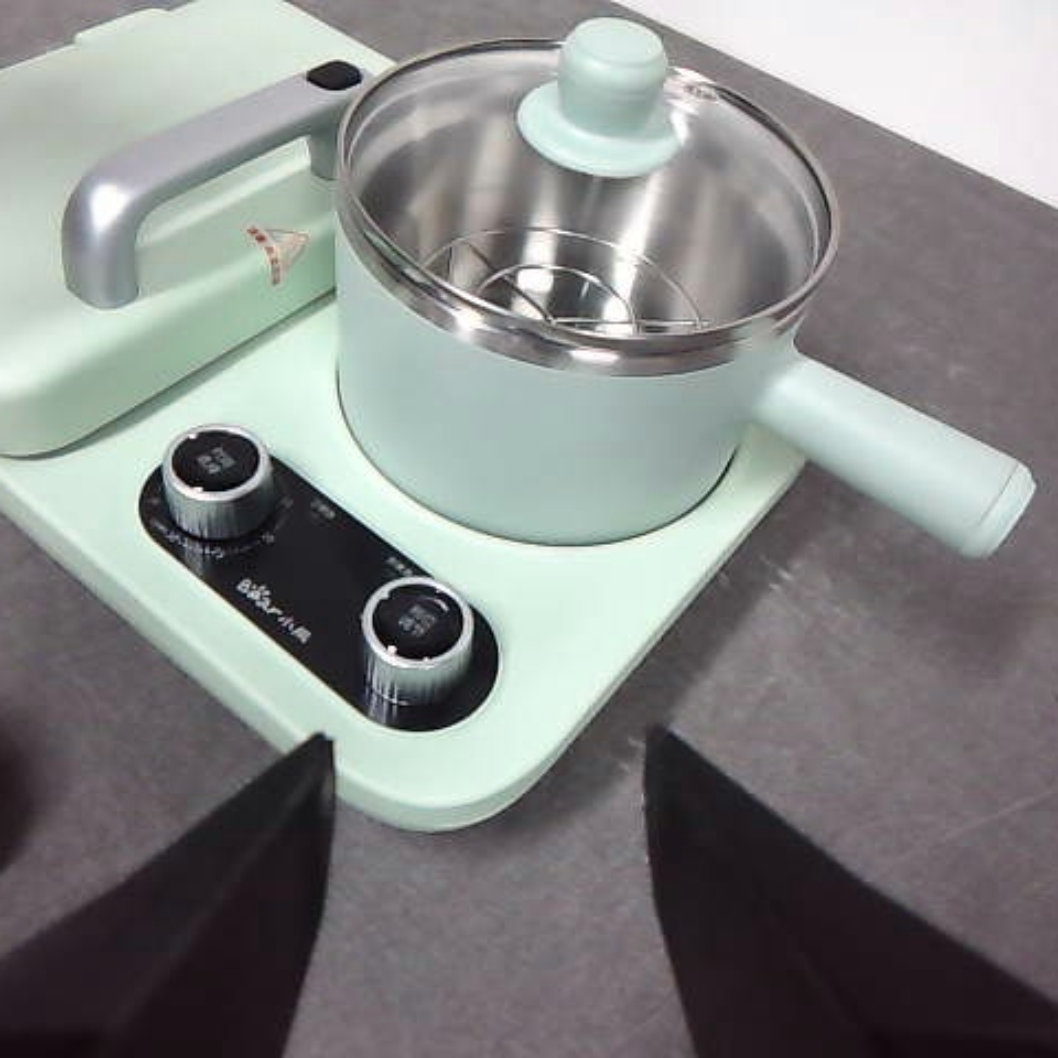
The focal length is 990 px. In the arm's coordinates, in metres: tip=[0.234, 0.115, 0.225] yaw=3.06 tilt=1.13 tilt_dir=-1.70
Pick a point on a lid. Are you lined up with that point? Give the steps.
Lid: pixel (594, 166)
Where the gripper would land if lowered straight down: below the picture
Error right in the picture ≈ 0.032 m
Error up in the picture ≈ 0.210 m
Picture right, in the arm's axes = (cos(yaw), sin(yaw)) = (cos(3.06), sin(3.06)) = (-0.997, 0.082)
Picture up, in the arm's axes = (-sin(yaw), cos(yaw)) = (-0.082, -0.997)
Move = error right · picture right + error up · picture up = 0.032 · (-0.997, 0.082) + 0.210 · (-0.082, -0.997) = (-0.049, -0.207) m
Target = tip + move = (0.234, 0.115) + (-0.049, -0.207) = (0.185, -0.092) m
Distance to move = √((-0.049)² + (-0.207)²) = 0.213 m
Lined up (within 0.02 m)? 0.213 ≥ 0.02, so no
